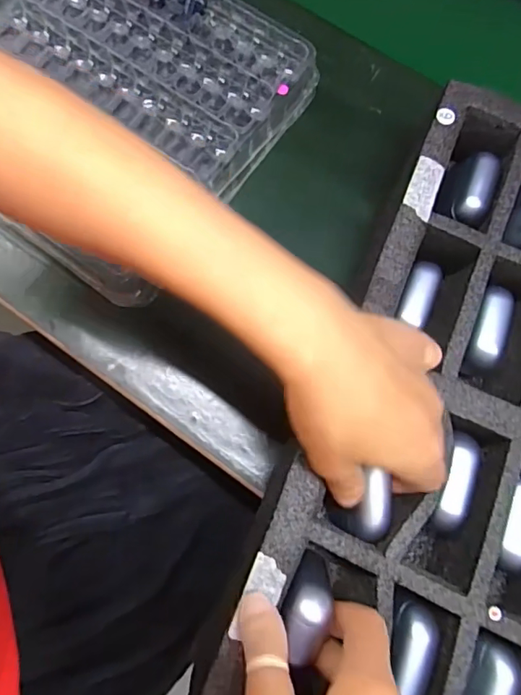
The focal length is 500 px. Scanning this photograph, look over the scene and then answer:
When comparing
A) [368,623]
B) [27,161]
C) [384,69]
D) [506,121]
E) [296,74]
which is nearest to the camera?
[27,161]

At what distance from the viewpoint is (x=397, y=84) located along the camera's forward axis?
44.6 cm

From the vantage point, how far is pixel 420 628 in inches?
12.13

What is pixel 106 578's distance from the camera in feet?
1.318

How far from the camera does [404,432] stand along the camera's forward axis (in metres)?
0.243

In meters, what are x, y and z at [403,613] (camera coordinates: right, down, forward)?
(0.081, 0.151, 0.314)

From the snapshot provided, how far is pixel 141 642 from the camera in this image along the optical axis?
1.340 ft

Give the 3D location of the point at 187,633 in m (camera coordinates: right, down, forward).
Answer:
(-0.063, 0.237, 0.448)

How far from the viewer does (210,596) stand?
47.0 cm

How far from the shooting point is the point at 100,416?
47.0 cm

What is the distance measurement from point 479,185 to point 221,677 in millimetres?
347

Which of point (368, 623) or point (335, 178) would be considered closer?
point (368, 623)

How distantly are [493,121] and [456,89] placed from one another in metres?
0.035

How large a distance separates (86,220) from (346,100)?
32.5cm

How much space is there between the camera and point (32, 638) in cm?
35.8

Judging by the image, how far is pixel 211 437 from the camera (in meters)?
0.370

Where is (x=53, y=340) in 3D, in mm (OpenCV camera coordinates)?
(-160, -7, 378)

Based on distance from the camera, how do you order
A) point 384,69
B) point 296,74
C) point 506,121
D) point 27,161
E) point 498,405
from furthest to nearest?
point 384,69 > point 296,74 > point 506,121 > point 498,405 > point 27,161

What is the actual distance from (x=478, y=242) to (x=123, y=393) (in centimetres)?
27.0

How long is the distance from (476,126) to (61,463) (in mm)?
419

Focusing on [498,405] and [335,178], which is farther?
[335,178]

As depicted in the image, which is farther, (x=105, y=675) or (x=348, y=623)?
(x=105, y=675)

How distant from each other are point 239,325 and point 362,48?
1.230ft
